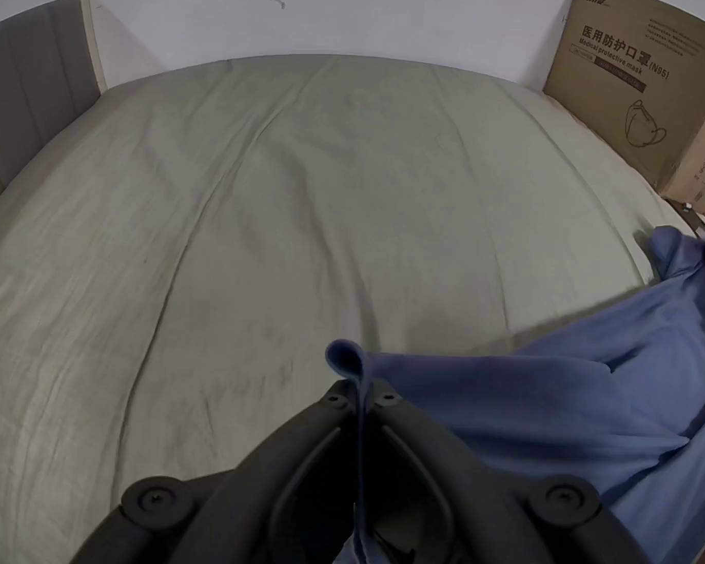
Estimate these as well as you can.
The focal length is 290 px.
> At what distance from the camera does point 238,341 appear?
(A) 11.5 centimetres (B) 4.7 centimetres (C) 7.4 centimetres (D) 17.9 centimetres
D
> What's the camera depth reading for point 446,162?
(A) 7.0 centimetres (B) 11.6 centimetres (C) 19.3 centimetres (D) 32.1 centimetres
D
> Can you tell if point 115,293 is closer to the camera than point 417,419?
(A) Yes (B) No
B
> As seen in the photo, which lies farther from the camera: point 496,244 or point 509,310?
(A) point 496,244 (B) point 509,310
A
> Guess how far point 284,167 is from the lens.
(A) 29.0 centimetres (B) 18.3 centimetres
A
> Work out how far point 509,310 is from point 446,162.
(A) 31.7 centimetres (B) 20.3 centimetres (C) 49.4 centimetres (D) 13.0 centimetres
B
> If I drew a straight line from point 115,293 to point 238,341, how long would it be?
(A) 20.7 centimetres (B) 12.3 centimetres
B
